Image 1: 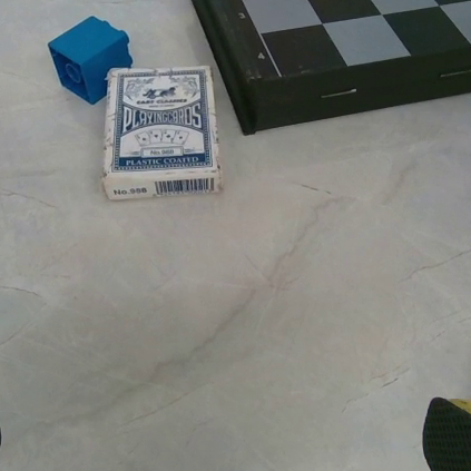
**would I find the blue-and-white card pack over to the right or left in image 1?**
left

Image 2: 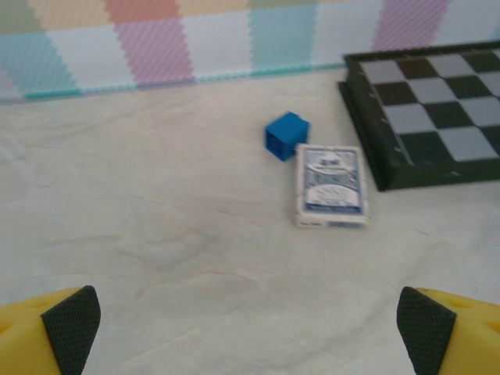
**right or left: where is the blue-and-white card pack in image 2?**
right

